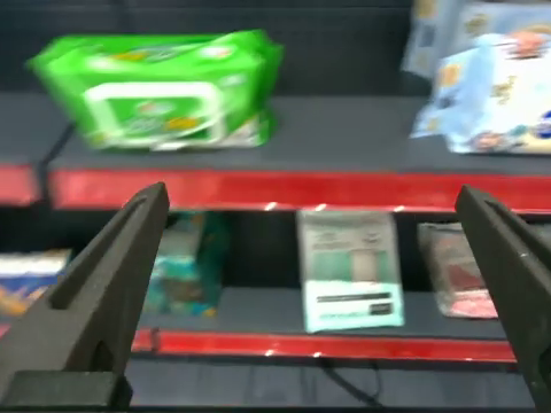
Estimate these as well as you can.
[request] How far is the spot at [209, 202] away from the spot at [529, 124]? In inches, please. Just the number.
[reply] 12.6
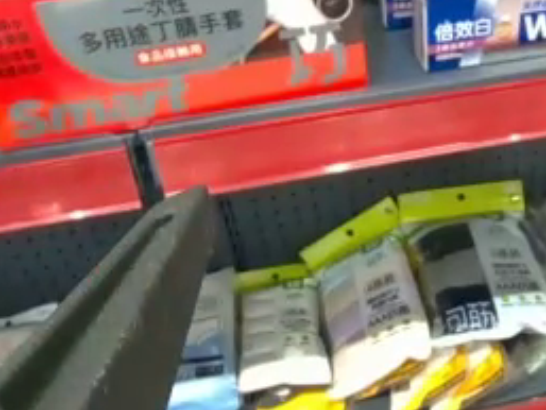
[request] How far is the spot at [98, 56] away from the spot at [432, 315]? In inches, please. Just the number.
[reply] 16.8
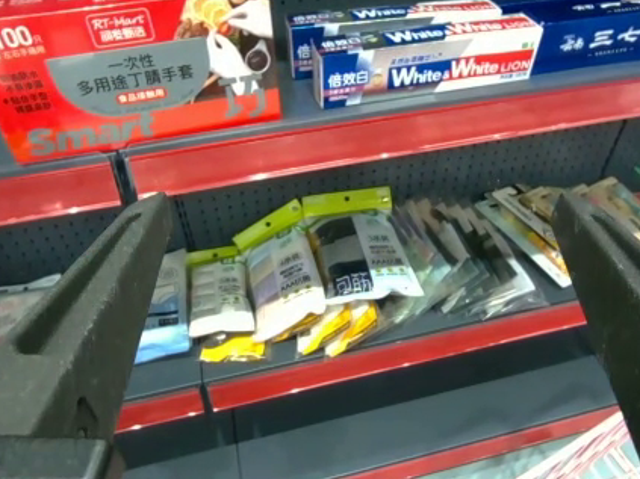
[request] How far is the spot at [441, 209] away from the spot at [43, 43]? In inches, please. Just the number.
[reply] 26.8
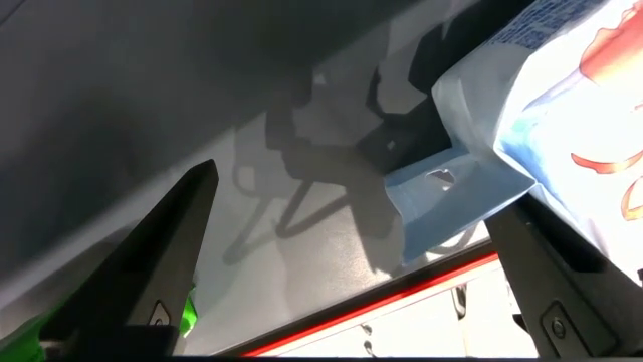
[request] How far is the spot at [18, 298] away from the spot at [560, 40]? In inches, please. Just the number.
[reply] 16.3
